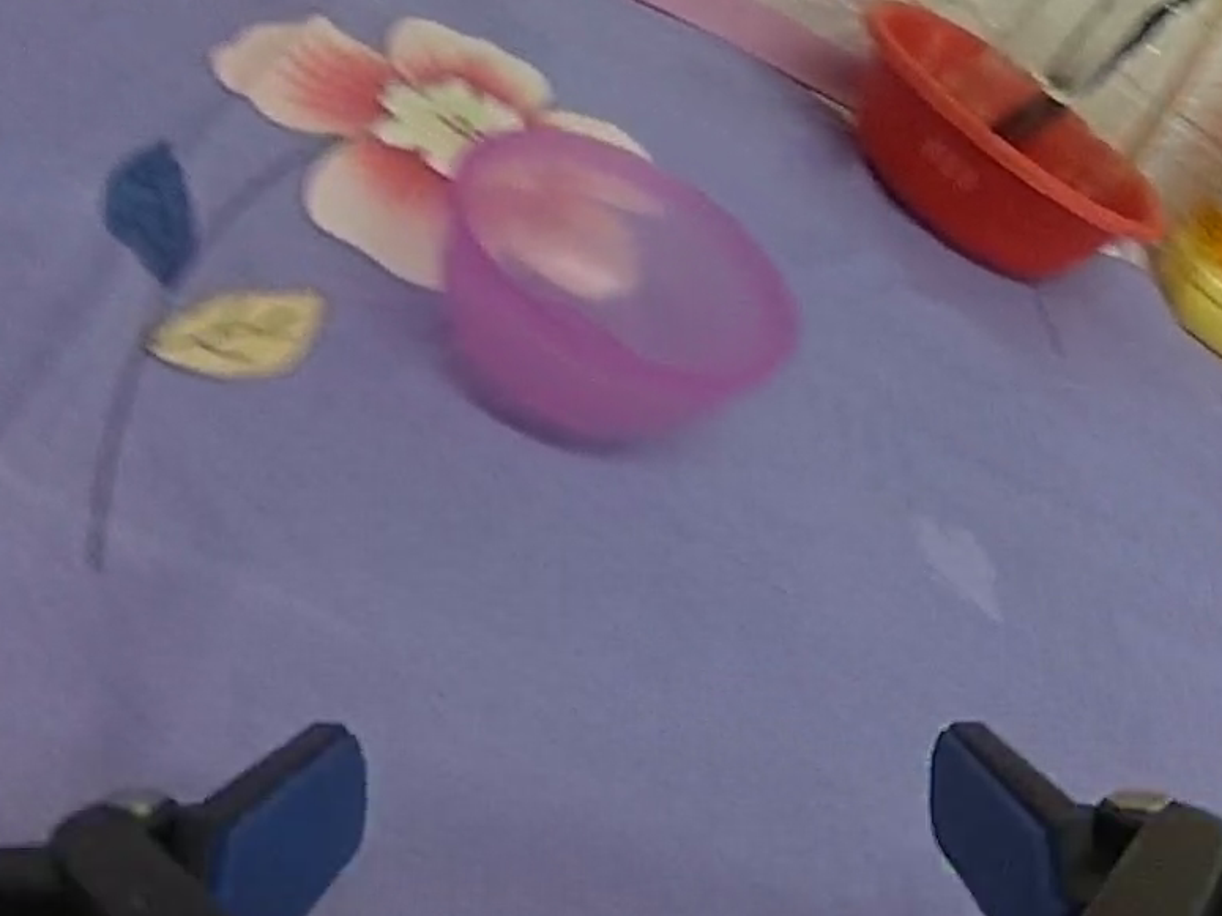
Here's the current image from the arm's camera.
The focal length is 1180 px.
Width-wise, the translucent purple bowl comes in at 9.3 cm.
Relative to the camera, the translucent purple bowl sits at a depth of 35.9 cm.
